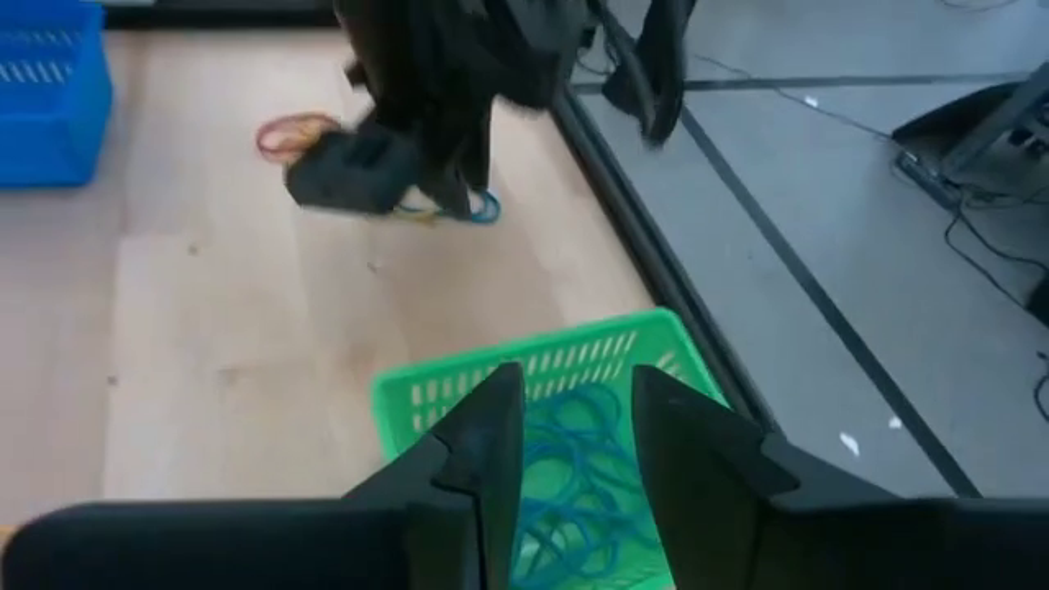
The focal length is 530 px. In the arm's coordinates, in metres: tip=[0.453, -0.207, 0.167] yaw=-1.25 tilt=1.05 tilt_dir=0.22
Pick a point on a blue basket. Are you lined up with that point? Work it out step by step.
Blue basket: pixel (59, 156)
Going straight down, the gripper lands at: (485, 571)
Offset right in the image: about -0.250 m
Offset up in the image: about 0.186 m
Image right, in the arm's axes = (cos(yaw), sin(yaw)) = (cos(-1.25), sin(-1.25)) = (0.315, -0.949)
Image up, in the arm's axes = (-sin(yaw), cos(yaw)) = (0.949, 0.315)
Move = offset right * image right + offset up * image up = -0.250 * (0.315, -0.949) + 0.186 * (0.949, 0.315) = (0.098, 0.296) m
Goal = tip + move = (0.453, -0.207) + (0.098, 0.296) = (0.551, 0.089) m
Length of the move = sqrt(0.098^2 + 0.296^2) = 0.312 m
Lined up (within 0.02 m)? 0.312 >= 0.02, so no
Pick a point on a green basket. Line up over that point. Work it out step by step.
Green basket: pixel (592, 353)
Going straight down, the gripper lands at: (485, 571)
Offset right in the image: about 0.044 m
Offset up in the image: about 0.096 m
Image right, in the arm's axes = (cos(yaw), sin(yaw)) = (cos(-1.25), sin(-1.25)) = (0.315, -0.949)
Image up, in the arm's axes = (-sin(yaw), cos(yaw)) = (0.949, 0.315)
Move = offset right * image right + offset up * image up = 0.044 * (0.315, -0.949) + 0.096 * (0.949, 0.315) = (0.105, -0.012) m
Goal = tip + move = (0.453, -0.207) + (0.105, -0.012) = (0.558, -0.219) m
Length of the move = sqrt(0.105^2 + (-0.012)^2) = 0.106 m
Lined up already (within 0.02 m)? 0.106 >= 0.02, so no
